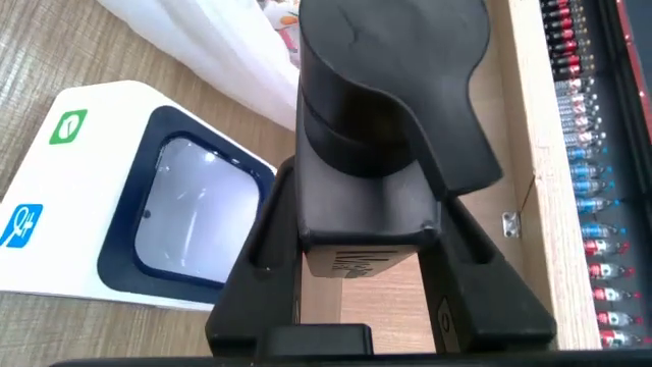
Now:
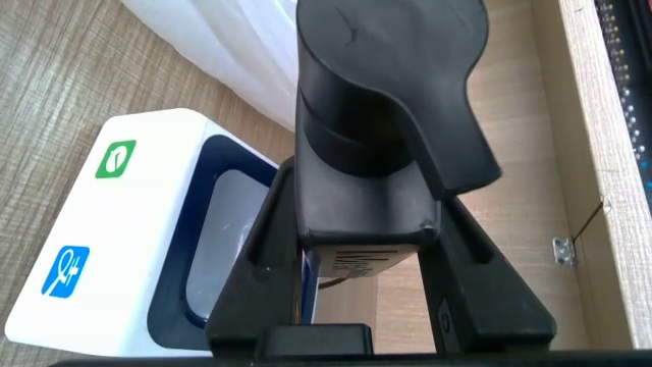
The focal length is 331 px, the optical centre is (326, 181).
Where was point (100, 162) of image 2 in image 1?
[53, 130]
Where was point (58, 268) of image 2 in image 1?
[14, 223]
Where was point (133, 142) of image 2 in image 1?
[85, 111]
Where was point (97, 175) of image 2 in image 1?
[50, 142]
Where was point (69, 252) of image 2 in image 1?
[24, 209]
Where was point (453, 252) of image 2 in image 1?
on the gripper
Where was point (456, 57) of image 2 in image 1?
on the gripper
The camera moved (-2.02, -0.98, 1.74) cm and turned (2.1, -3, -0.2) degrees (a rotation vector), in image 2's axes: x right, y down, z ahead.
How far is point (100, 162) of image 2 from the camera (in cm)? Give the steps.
Match in image 1: (53, 130)
Lens distortion: small
Without the rotation = (53, 130) rotated by (-2.1, 3, 0.2) degrees = (82, 143)
Parallax in y = 143 - 162 = -19 px
Pixels from centre = 143 - 181 = -38 px
Depth = (focal length * move down - pixels from centre * move ahead) / parallax = (331 * (-0.98) - (-38) * 1.74) / (-19) = (-324.38 - (-66.12)) / (-19) = -258.26 / (-19) = 13.6 cm
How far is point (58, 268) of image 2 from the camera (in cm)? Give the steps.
Match in image 1: (14, 223)
Lens distortion: small
Without the rotation = (14, 223) rotated by (-2.1, 3, 0.2) degrees = (44, 232)
Parallax in y = 232 - 268 = -36 px
Pixels from centre = 232 - 181 = 51 px
Depth = (focal length * move down - pixels from centre * move ahead) / parallax = (331 * (-0.98) - 51 * 1.74) / (-36) = (-324.38 - 88.74) / (-36) = -413.12 / (-36) = 11.5 cm
